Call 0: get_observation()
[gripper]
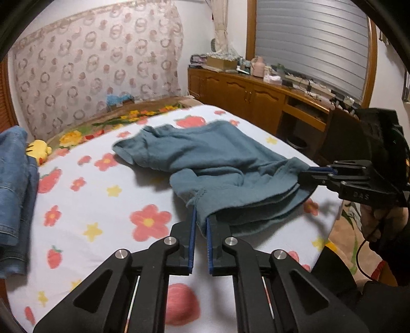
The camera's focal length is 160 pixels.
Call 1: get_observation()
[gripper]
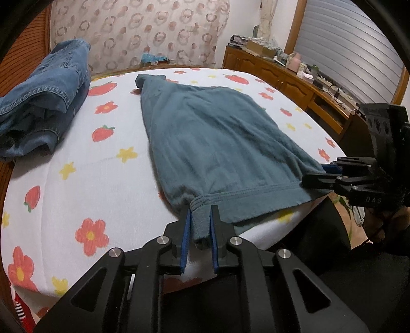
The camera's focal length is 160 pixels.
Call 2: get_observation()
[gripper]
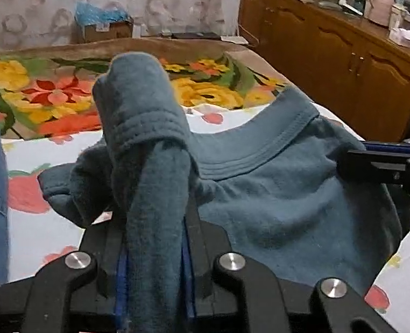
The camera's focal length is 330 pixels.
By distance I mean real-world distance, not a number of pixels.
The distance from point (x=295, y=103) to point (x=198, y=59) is 1.22 m.
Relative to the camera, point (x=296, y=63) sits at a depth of 1.89 m.
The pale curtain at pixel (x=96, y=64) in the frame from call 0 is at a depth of 1.20 m.
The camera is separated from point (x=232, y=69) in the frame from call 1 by 1.81 m.
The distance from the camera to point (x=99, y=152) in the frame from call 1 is 0.16 m.
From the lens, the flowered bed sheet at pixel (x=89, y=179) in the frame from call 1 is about 0.14 m away.
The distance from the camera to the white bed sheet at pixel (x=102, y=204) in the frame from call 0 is 0.20 m.
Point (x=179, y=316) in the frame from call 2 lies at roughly 0.09 m from the camera.
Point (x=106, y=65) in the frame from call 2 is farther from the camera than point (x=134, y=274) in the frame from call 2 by 1.10 m.
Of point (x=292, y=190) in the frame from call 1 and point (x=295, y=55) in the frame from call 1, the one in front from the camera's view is point (x=292, y=190) in the frame from call 1.
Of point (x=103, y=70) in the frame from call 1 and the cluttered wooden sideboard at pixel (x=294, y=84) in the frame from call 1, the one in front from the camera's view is the cluttered wooden sideboard at pixel (x=294, y=84) in the frame from call 1.
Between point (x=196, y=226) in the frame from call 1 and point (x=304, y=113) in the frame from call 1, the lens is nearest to point (x=196, y=226) in the frame from call 1.
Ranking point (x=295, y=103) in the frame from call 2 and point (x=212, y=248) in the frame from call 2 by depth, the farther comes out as point (x=295, y=103) in the frame from call 2.
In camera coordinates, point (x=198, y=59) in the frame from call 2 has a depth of 1.36 m.
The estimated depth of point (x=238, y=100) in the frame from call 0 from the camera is 1.49 m.
